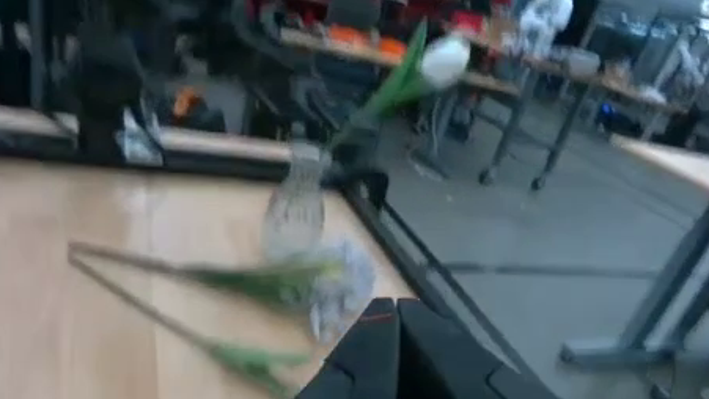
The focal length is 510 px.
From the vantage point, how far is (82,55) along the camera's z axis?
616 millimetres

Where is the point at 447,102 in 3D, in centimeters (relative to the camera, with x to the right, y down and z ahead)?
(71.2, -73.8, 396.9)

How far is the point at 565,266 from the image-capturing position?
3.015 metres

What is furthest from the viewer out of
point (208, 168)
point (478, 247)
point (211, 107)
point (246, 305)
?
point (478, 247)

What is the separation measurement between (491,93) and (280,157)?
334.2cm

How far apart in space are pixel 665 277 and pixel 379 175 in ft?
5.969

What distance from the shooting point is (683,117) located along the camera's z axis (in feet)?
18.308

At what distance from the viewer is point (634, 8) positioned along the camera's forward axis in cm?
534.6

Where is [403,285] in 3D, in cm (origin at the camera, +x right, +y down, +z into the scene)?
(6.0, 10.7, 62.8)

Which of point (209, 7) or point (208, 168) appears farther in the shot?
point (208, 168)

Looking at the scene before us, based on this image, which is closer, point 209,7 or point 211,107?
point 209,7

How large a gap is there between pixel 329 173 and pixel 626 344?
201.4cm

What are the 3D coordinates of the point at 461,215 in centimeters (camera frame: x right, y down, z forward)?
(68.2, 11.0, 325.7)

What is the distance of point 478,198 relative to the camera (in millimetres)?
3653

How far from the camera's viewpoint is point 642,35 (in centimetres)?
535.1

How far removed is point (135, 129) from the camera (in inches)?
28.76

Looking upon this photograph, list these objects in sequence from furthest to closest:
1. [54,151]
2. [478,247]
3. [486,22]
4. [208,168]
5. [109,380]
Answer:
1. [486,22]
2. [478,247]
3. [208,168]
4. [54,151]
5. [109,380]

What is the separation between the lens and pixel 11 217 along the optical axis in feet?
1.735

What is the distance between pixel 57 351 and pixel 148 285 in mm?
114

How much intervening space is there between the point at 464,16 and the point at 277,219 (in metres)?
4.105

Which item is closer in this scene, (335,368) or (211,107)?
(335,368)

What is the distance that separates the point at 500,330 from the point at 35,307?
2066 millimetres

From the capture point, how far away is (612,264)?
325.3 cm
